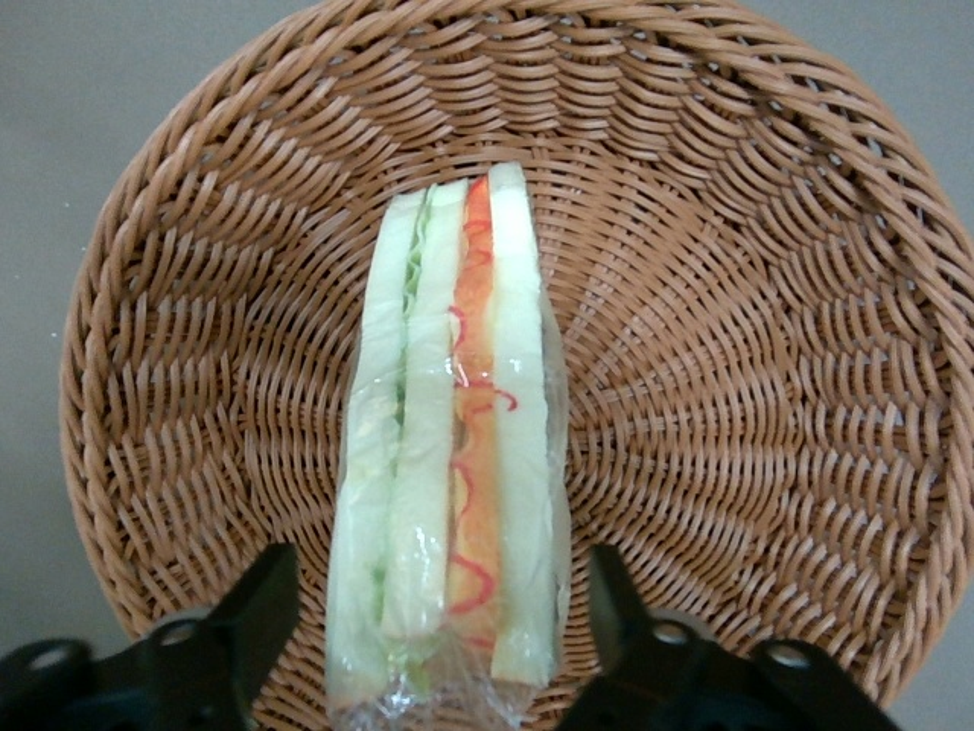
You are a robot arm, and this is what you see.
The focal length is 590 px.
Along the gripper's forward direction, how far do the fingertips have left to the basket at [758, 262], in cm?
6.0cm

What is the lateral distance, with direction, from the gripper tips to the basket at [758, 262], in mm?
Right: 108mm

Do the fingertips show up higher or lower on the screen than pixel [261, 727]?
Higher

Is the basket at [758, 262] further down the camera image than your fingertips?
No

